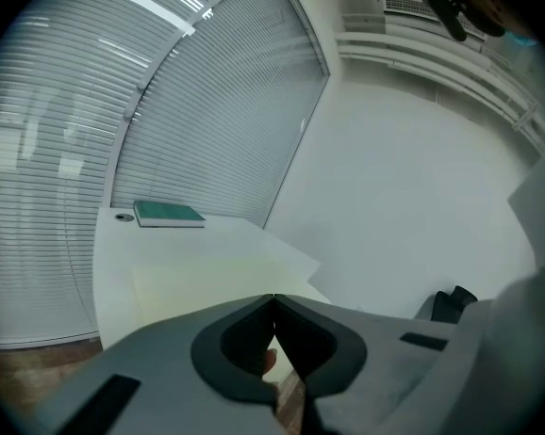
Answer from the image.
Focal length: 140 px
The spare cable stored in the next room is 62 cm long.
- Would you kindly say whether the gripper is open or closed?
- It looks closed.
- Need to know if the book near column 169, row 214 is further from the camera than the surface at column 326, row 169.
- No.
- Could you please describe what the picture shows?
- A gripper with dark jaws points toward a white surface with a green-covered book on it, in a room with white walls and closed horizontal blinds.
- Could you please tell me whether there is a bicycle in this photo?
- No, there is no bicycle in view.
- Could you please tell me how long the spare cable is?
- 62 cm
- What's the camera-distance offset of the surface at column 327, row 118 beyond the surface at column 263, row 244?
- 16.9 inches.
